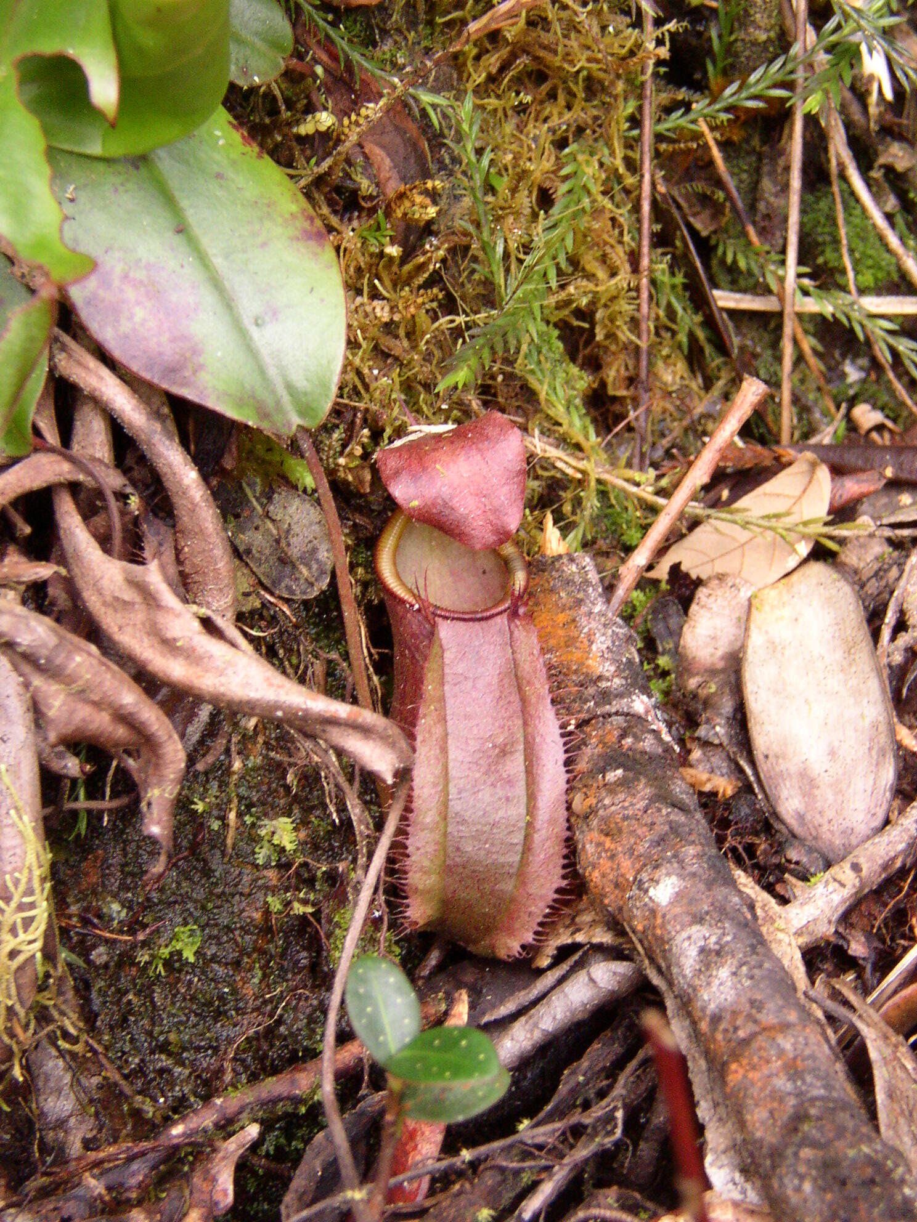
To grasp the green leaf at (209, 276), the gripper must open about 46 millimetres.
